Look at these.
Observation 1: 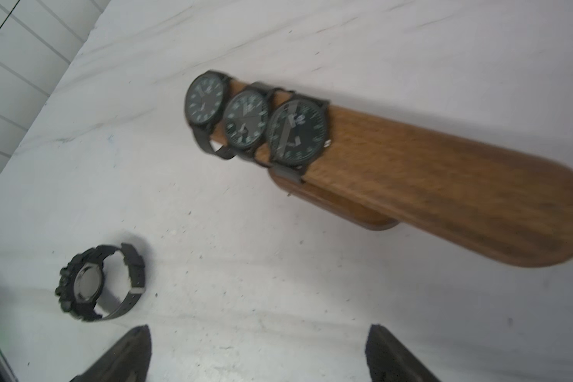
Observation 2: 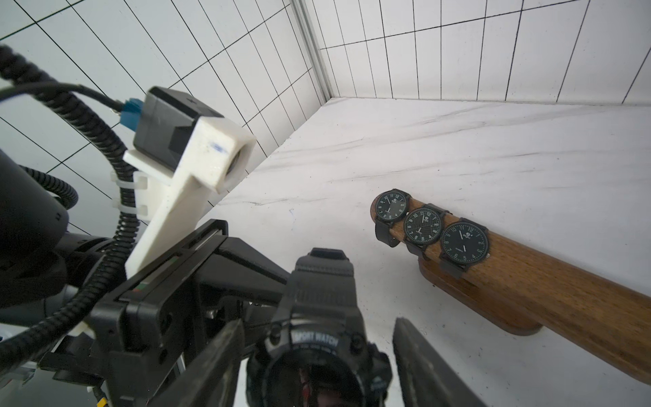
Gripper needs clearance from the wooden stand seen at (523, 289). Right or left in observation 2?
Left
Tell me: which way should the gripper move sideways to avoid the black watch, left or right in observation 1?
Left
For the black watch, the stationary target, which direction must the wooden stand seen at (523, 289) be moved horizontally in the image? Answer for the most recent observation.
Left
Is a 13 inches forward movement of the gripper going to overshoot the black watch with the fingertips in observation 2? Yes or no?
Yes
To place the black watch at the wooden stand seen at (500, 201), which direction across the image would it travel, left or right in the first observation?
Right
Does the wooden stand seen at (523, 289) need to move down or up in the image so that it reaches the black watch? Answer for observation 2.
Up
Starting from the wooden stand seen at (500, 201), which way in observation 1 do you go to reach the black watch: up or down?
Up
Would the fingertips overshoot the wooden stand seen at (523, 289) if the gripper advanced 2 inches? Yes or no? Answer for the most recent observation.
No
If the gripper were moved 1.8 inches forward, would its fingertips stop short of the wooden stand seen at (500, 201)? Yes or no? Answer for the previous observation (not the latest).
No
